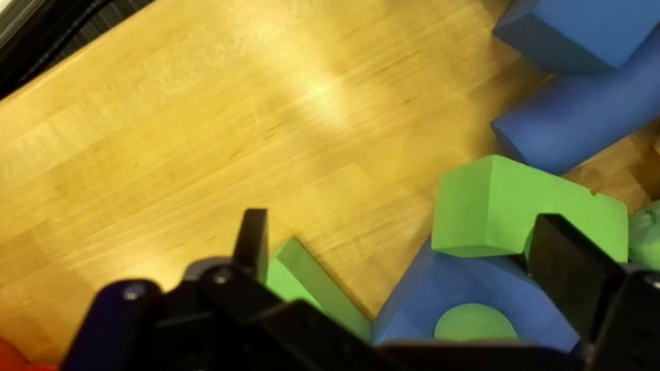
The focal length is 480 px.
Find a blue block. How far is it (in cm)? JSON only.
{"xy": [588, 110], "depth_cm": 20.2}
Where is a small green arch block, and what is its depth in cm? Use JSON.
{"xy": [498, 192], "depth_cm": 19.0}
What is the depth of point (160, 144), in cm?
28.4
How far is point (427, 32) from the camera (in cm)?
24.7
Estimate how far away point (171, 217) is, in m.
0.29
